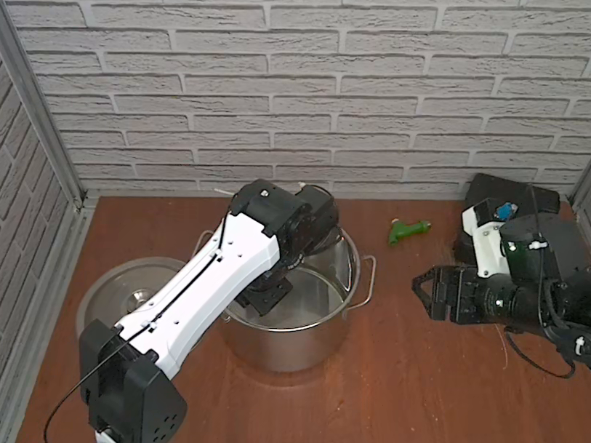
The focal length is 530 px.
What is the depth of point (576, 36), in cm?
96.7
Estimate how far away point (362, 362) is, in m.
0.97
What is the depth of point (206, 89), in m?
1.05
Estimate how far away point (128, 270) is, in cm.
108.4
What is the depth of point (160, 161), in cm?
118.7
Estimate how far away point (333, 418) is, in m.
0.90
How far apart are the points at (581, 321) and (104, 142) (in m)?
1.02
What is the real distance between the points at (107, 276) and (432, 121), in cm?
75.1
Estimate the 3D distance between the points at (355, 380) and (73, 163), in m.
0.79
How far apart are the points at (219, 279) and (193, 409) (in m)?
0.46
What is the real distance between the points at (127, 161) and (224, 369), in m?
0.55
